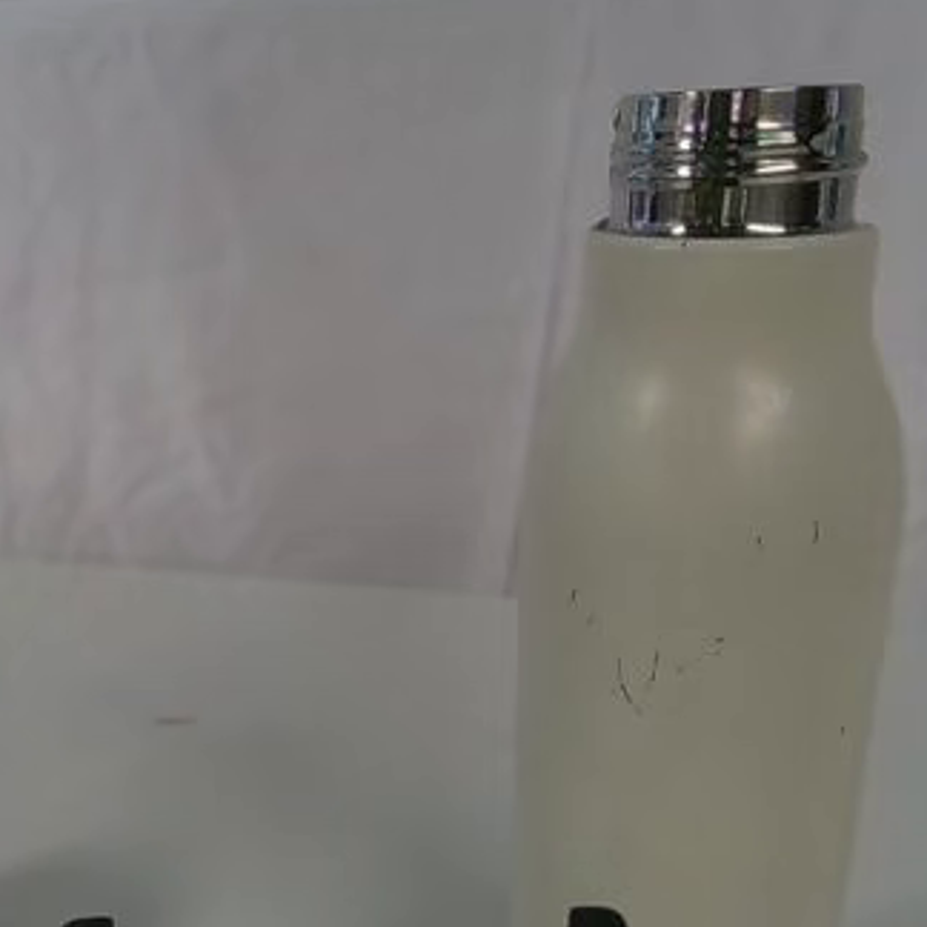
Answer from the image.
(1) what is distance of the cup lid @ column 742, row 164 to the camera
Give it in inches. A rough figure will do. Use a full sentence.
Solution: The cup lid @ column 742, row 164 appears at a camera distance of 7 inches.
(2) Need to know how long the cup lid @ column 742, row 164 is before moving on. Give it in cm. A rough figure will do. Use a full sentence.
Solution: A ruler laid along the cup lid @ column 742, row 164 would read about 4 centimetres.
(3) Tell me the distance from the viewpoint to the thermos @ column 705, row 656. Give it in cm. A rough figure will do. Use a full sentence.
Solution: Measured from the camera, the thermos @ column 705, row 656 is 20 centimetres away.
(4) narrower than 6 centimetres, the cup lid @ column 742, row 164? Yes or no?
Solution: yes
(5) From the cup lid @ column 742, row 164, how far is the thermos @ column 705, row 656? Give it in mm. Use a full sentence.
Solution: Between the cup lid @ column 742, row 164 and the thermos @ column 705, row 656, the distance is 83 millimetres.
